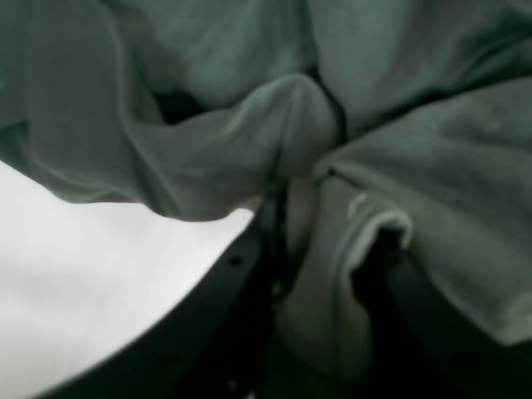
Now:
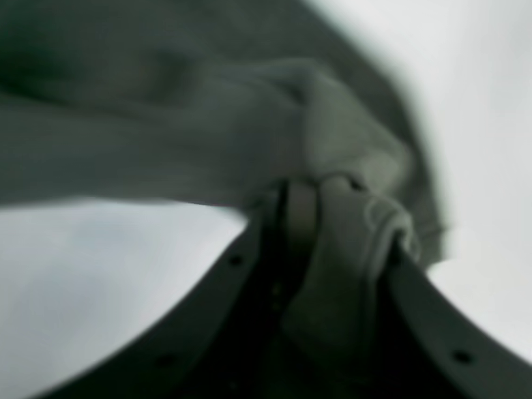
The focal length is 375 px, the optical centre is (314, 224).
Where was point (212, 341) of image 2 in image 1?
on the gripper
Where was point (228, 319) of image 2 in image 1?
on the gripper
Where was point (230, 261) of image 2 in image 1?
on the gripper
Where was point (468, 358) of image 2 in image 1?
on the gripper
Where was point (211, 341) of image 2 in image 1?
on the gripper
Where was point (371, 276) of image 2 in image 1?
on the gripper
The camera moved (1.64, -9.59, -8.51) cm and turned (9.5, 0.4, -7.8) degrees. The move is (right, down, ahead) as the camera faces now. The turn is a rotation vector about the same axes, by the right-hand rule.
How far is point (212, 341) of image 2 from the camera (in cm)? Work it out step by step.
Same point in image 1: it moves with the camera, so can't triangulate
Depth ≈ 6.2 cm
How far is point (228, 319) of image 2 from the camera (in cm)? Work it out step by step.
Same point in image 1: it moves with the camera, so can't triangulate
Depth ≈ 6.9 cm
